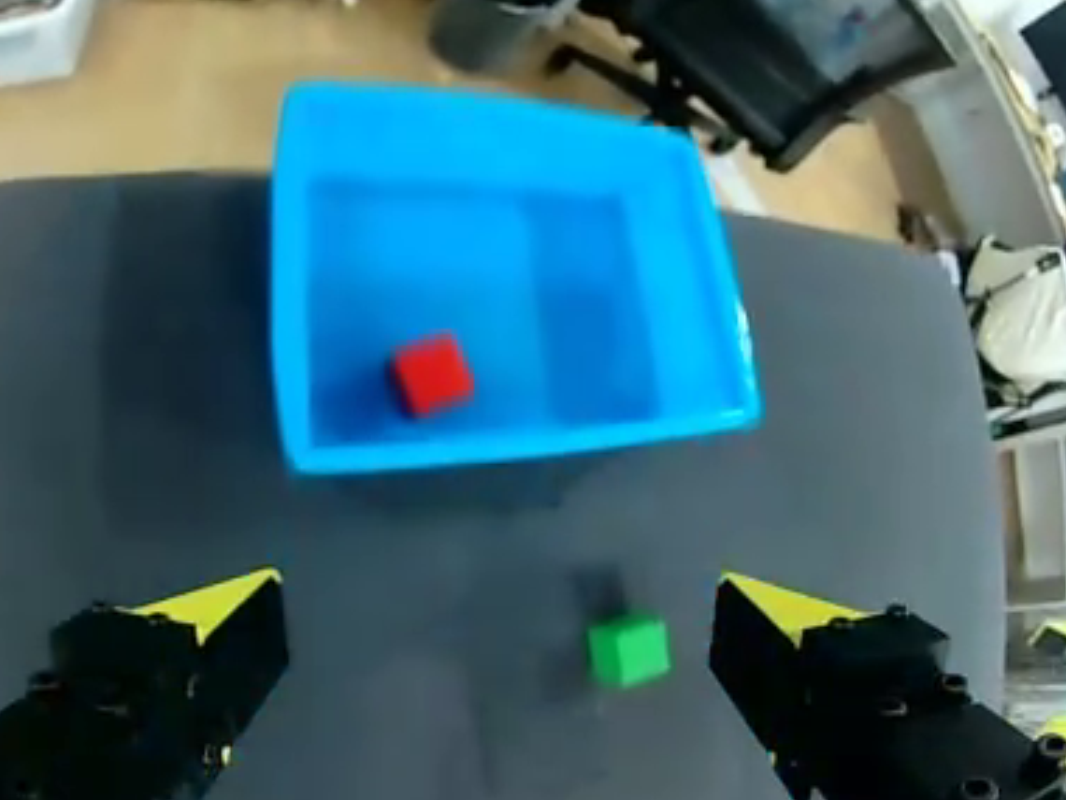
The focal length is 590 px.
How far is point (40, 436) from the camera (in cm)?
21.4
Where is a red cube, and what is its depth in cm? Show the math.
Pixel: (433, 371)
Endpoints: (415, 340), (443, 408)
Span in pixels = sqrt((443 - 415)^2 + (408 - 340)^2) = 74 px
Physical span: about 3.3 cm
Depth = focal length * physical span / span in pixels = 590 * 3.3 / 74 = 26.3 cm
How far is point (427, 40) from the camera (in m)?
1.241
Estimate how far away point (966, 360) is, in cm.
54.8
